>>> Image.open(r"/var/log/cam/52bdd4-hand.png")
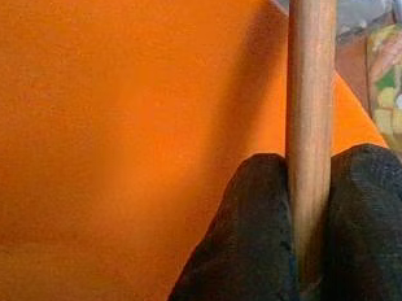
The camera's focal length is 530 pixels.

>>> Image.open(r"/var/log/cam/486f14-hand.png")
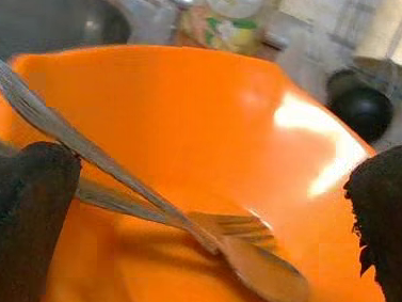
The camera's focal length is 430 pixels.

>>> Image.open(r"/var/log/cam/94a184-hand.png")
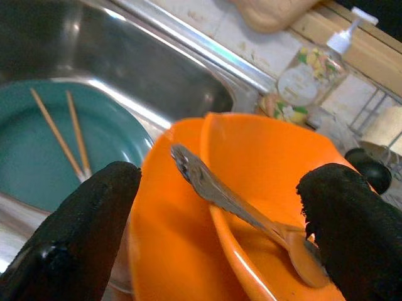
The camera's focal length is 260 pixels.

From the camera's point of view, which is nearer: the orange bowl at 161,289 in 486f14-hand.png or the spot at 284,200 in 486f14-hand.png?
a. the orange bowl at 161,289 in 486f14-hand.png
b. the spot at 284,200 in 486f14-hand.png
a.
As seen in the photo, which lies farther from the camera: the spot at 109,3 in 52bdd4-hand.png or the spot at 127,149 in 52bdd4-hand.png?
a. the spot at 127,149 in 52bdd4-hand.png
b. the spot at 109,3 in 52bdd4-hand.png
a.
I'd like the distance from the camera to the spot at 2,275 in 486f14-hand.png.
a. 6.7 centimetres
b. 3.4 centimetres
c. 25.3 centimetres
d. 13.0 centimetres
a.
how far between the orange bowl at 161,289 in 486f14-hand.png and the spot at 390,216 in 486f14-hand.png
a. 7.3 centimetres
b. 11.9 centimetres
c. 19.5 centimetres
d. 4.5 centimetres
b.
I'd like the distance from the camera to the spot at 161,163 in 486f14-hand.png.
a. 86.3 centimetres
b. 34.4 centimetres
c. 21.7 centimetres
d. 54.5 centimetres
c.
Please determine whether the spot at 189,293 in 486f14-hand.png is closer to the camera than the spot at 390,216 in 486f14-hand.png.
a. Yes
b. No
b.
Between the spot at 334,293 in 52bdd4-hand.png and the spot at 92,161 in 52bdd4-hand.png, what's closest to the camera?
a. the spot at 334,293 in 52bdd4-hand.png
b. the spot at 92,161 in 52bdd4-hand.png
a.
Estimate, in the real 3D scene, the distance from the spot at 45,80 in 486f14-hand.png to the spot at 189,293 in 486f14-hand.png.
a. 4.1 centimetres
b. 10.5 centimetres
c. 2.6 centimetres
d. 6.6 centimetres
b.
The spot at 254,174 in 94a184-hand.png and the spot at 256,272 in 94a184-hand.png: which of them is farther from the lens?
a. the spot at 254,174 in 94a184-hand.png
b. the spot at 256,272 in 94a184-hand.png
a.
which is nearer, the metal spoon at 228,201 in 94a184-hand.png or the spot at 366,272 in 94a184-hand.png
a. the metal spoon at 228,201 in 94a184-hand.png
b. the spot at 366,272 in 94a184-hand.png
b.
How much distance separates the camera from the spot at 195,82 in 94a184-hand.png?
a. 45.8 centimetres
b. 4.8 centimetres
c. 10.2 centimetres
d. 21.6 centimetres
a.
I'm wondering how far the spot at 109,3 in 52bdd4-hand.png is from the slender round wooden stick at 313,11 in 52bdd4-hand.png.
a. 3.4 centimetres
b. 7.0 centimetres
a.
